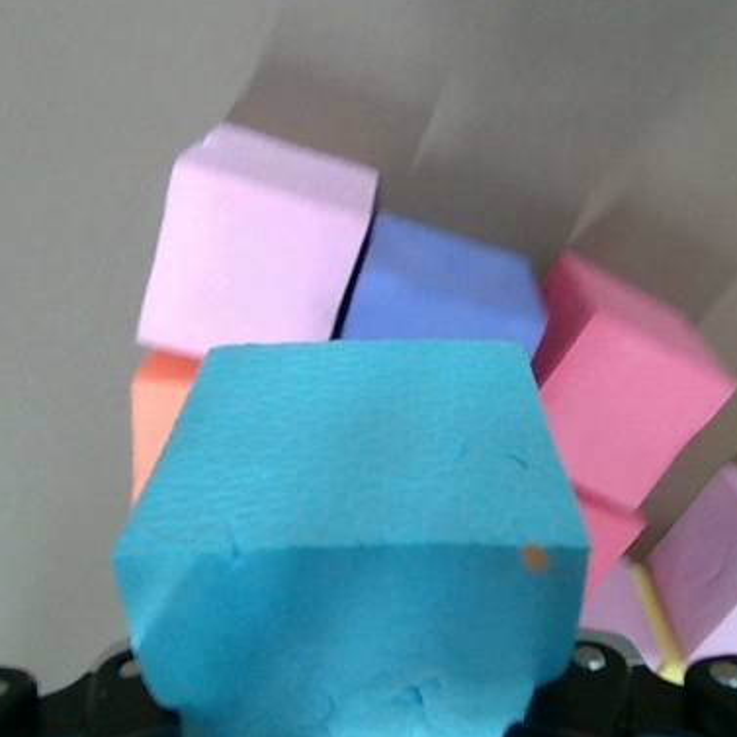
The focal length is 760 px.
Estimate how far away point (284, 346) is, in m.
0.139
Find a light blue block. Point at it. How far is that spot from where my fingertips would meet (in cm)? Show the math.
Where the fingertips would meet: pixel (376, 583), depth ≈ 16.4 cm
Light blue block: pixel (354, 520), depth ≈ 9.6 cm
Forward = object depth - fingertip depth = 9.6 - 16.4 = -6.8 cm
Right of the fingertips ≈ 0.2 cm
Down from the fingertips ≈ -3.3 cm
Distance = sqrt(forward^2 + right^2 + down^2) = sqrt((-6.8)^2 + 0.2^2 + (-3.3)^2) = 7.6 cm
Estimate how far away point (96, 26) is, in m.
0.258
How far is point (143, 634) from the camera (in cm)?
9.6
